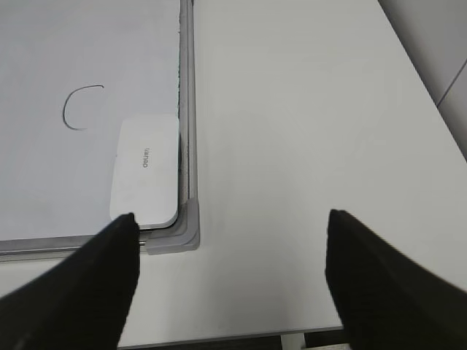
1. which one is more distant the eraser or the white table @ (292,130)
Comparing the white table and the eraser, the more distant object is the white table.
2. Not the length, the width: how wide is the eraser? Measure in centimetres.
The eraser measures 6 centimeters across.
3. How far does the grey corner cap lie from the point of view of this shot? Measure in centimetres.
The camera sees the grey corner cap at a depth of 33 centimeters.
